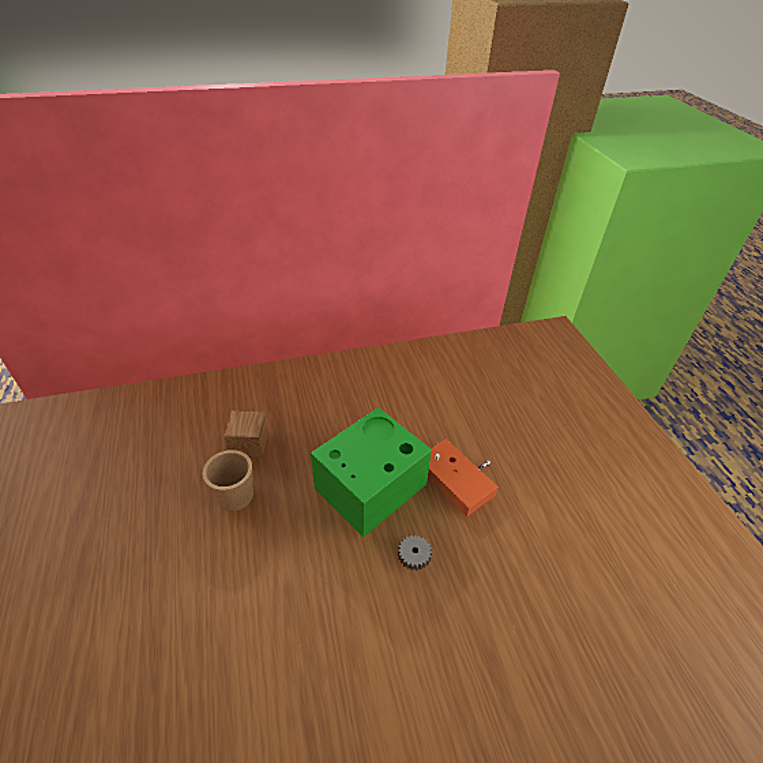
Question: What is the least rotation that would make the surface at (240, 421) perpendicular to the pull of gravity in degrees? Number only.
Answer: 0

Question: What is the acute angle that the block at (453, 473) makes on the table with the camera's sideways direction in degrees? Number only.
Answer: 52

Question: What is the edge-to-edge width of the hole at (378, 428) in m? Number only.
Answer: 0.04

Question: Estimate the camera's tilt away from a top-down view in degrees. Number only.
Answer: 46

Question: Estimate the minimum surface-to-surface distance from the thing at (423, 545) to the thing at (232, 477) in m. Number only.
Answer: 0.20

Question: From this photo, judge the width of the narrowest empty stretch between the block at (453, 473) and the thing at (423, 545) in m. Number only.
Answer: 0.07

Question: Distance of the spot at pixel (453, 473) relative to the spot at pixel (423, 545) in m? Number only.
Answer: 0.11

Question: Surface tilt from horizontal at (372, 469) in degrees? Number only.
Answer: 0

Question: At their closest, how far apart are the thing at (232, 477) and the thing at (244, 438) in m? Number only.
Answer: 0.03

